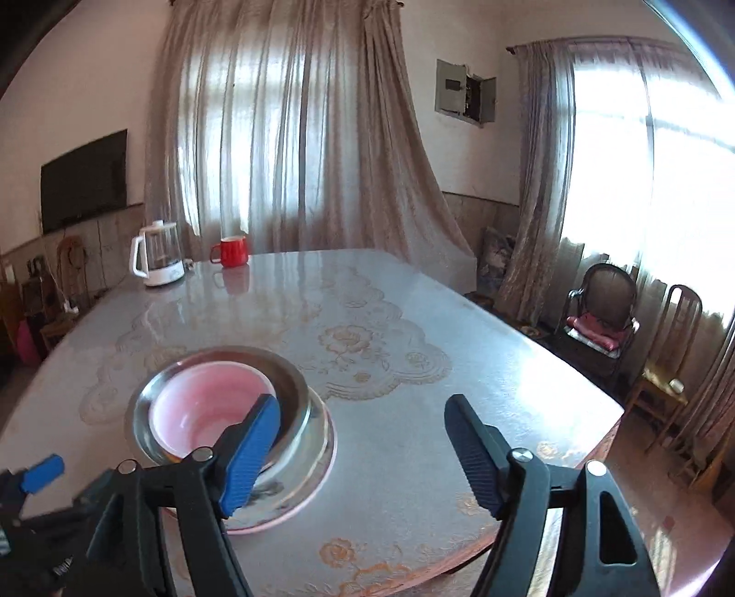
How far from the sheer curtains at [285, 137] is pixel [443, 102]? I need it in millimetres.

1458 millimetres

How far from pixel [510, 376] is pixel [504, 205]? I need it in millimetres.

2777 millimetres

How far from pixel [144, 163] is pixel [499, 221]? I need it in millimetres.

3217 millimetres

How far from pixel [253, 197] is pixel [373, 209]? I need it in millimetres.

832 millimetres

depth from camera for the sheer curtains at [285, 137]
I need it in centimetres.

158.0 centimetres

